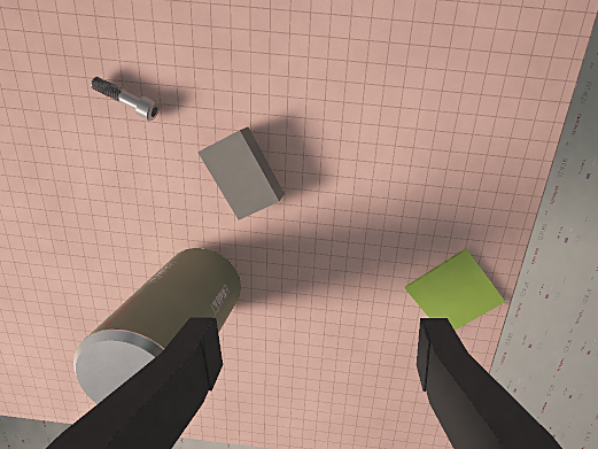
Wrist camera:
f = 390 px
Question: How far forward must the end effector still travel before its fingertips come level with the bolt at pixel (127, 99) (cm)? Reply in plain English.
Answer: The forward offset of the bolt at pixel (127, 99) from the gripper's fingertips along the tool axis is 16.2 cm.

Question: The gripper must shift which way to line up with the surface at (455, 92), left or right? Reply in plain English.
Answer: Horizontally, the surface at (455, 92) is offset from the gripper to the right.

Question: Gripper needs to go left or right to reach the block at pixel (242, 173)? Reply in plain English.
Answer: With respect to the fingers, the block at pixel (242, 173) is located on the left.

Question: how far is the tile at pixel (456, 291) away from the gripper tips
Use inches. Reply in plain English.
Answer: The tile at pixel (456, 291) is located 7.9 in from the end effector's fingertips.

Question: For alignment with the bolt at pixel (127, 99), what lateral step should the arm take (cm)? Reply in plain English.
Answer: The left/right gap between the gripper fingers and the bolt at pixel (127, 99) measures 14.2 cm left.

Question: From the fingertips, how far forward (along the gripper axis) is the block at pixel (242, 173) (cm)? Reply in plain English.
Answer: The forward distance from the fingertips along the gripper's pointing direction to the block at pixel (242, 173) is 15.0 cm.

